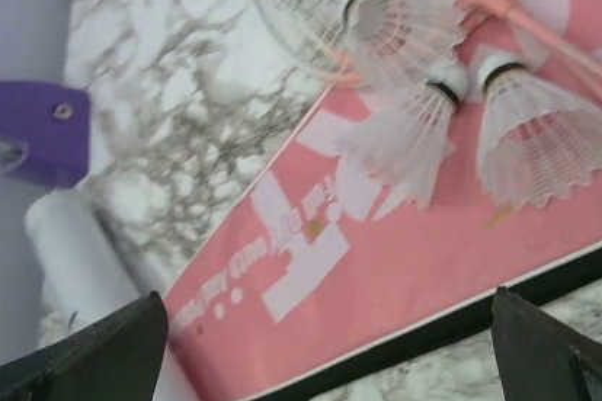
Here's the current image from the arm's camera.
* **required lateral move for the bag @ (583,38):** Right
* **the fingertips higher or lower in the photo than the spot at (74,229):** Lower
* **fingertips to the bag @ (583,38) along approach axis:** 173 mm
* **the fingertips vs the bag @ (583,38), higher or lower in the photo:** Lower
